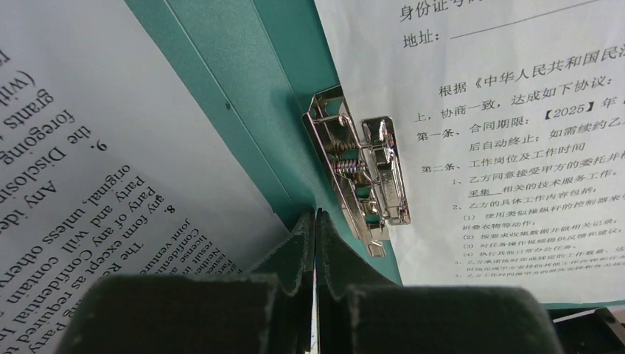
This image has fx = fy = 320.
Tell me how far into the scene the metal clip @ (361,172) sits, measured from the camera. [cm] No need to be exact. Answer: 12 cm.
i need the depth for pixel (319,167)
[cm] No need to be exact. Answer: 13 cm.
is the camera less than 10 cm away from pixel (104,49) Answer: Yes.
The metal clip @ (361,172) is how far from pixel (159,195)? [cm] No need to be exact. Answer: 7 cm.
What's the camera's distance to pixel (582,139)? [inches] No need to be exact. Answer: 5 in.
